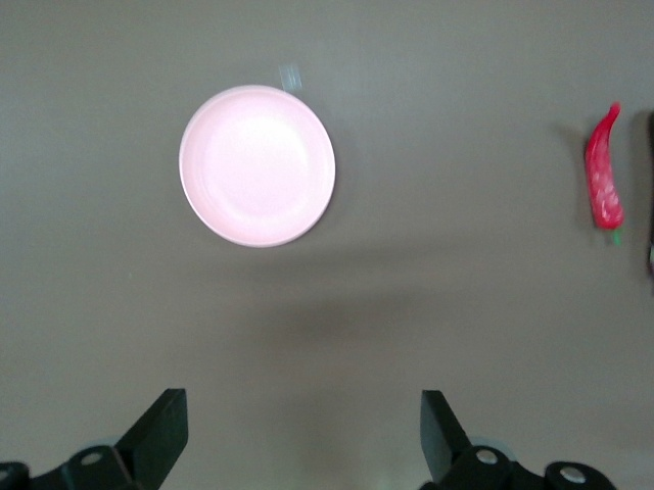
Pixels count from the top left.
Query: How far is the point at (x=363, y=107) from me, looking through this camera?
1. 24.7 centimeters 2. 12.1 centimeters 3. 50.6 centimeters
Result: 3
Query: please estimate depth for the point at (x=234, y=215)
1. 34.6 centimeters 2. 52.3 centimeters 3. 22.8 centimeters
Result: 2
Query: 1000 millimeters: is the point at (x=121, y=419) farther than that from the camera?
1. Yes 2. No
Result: 2
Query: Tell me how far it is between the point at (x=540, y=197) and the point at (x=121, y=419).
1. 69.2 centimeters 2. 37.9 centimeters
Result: 1
